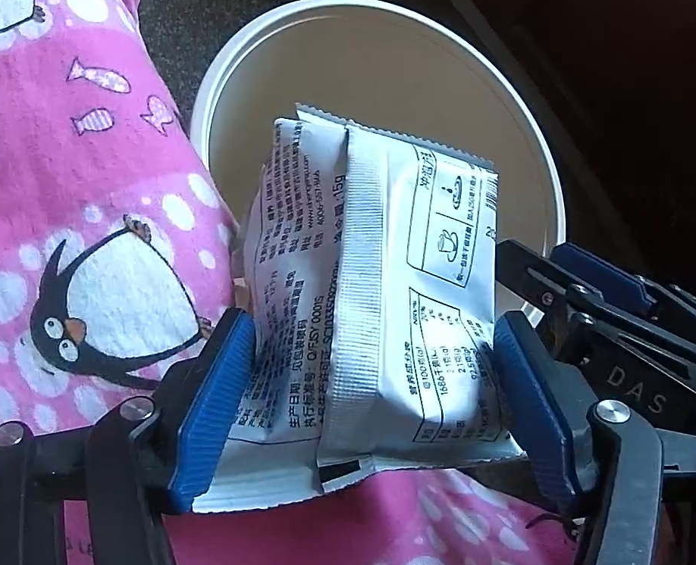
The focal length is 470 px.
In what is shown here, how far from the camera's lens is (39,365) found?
0.116 meters

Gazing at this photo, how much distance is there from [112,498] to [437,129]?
0.391 meters

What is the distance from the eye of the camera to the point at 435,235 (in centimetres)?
11.8

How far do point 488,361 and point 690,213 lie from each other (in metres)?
0.954

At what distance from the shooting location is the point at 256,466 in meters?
0.105

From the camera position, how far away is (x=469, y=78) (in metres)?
0.342

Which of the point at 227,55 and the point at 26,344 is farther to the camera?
the point at 227,55

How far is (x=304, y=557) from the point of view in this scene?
0.126 m

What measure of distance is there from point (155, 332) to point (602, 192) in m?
1.033

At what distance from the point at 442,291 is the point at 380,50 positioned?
0.285m

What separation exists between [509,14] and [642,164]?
437mm

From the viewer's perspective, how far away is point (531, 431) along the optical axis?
0.280ft

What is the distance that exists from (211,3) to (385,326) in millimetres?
879

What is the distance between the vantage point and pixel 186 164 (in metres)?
0.152

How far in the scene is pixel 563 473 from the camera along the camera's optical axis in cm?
6.8

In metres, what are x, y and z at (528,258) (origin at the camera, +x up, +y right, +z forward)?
(0.008, 0.074, 0.183)

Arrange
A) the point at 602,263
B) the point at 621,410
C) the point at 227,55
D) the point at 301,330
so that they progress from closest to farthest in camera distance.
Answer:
the point at 621,410 → the point at 301,330 → the point at 602,263 → the point at 227,55

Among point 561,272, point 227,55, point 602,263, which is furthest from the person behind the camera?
point 227,55

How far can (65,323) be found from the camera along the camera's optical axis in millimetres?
121

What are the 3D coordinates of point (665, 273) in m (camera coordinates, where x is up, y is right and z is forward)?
(-0.006, 0.727, 0.903)

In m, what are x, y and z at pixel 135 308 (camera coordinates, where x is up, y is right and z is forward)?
(-0.009, -0.063, 0.129)

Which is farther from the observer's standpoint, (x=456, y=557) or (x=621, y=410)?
(x=456, y=557)

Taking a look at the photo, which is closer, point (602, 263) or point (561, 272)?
point (561, 272)
